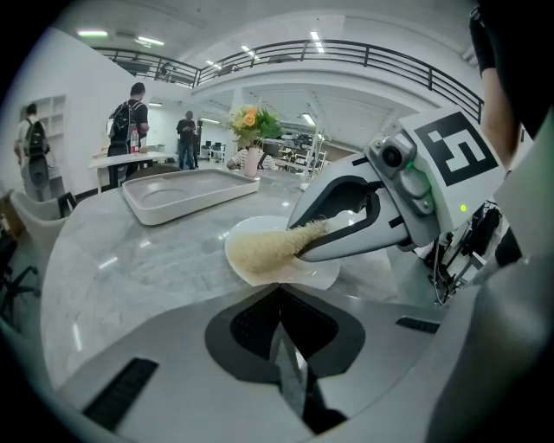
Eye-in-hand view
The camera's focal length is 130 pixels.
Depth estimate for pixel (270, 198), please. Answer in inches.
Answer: Depth: 14.2 inches.
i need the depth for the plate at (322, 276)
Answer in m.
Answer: About 0.142 meters.
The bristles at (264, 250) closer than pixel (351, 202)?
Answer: Yes
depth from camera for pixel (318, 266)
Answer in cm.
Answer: It's about 15.7 centimeters away.
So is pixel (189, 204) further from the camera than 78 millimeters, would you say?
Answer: Yes
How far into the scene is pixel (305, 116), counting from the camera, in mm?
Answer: The camera is 3405 millimeters from pixel (305, 116).
